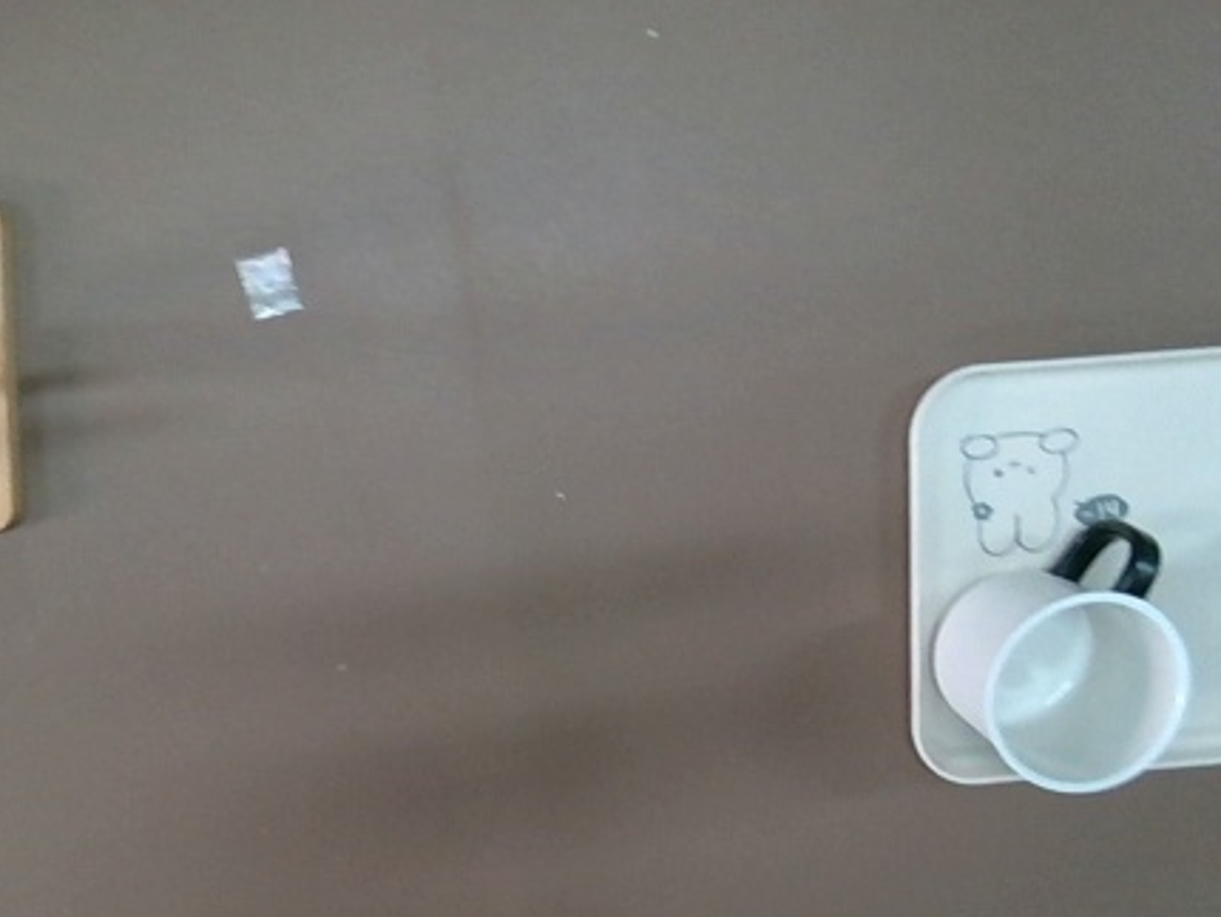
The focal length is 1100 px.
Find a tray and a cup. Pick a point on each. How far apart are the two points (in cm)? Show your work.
Tray: at (1199, 447), depth ≈ 55.8 cm
Cup: at (1069, 674), depth ≈ 58.5 cm
Offset in the image plane ≈ 12.9 cm
Depth offset = 58.5 - 55.8 = 2.7 cm
Distance = √(offset in the image plane² + depth offset²) = √(12.9² + 2.7²) = 13.2 cm
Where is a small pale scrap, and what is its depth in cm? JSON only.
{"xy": [265, 276], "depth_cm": 53.5}
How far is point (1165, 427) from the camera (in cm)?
55.6
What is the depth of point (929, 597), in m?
0.573
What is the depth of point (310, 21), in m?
0.509
